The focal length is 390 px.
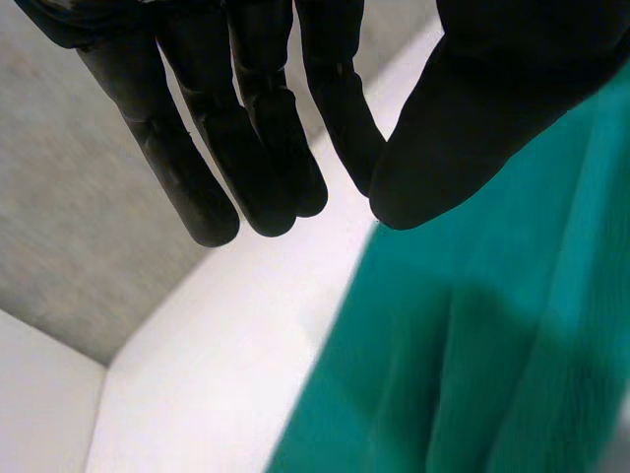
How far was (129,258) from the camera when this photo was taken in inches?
26.48

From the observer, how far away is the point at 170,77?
620 millimetres

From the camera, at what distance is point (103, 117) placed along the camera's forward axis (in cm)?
60.3

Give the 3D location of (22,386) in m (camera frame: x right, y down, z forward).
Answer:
(-0.403, 0.202, 0.525)

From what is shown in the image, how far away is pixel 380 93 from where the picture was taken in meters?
0.68

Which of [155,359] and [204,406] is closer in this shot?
[204,406]

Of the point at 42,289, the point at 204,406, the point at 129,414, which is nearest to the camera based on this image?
the point at 204,406

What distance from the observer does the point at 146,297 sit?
2.299ft

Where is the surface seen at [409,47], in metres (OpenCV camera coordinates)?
(0.178, -0.368, 0.736)

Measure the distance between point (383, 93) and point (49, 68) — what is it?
52.0 cm

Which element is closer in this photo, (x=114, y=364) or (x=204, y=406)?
(x=204, y=406)

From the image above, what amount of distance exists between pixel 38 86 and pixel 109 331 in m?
0.41

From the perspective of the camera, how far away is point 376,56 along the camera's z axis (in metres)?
0.73

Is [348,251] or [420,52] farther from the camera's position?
[420,52]

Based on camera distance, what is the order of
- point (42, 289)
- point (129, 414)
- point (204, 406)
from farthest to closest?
point (42, 289), point (129, 414), point (204, 406)

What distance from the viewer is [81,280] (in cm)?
65.5

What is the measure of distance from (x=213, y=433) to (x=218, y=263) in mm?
343

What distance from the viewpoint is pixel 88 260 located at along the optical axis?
65.0cm

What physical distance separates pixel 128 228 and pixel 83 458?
1.132 feet

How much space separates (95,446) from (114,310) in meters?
0.24

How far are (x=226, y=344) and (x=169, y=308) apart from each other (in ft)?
0.86

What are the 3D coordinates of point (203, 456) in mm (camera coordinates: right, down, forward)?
(-99, 192, 339)

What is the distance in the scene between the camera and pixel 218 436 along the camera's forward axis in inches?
13.63
